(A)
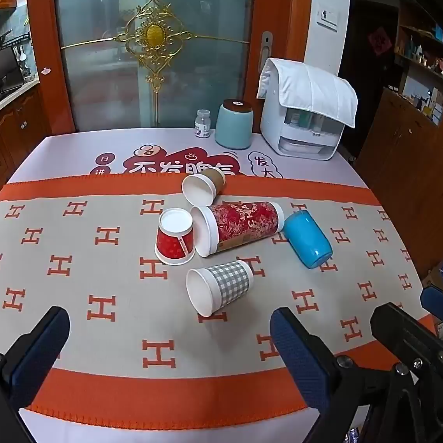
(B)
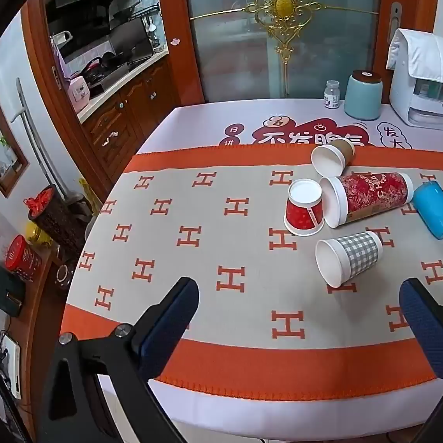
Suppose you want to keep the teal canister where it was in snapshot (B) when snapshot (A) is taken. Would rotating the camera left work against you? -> no
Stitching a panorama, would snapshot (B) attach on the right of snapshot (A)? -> no
